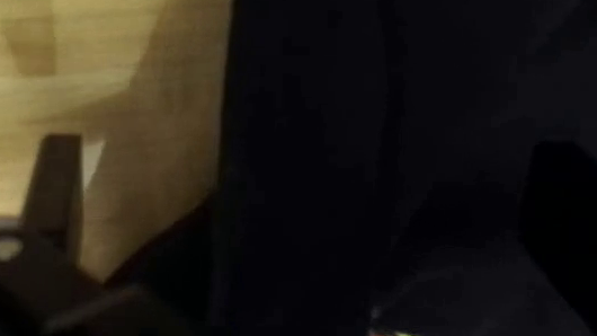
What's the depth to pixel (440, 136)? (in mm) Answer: 197
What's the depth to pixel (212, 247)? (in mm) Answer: 190
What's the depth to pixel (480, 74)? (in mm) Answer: 193
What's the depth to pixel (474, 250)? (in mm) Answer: 217
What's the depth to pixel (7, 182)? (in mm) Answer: 181
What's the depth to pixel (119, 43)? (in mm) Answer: 173
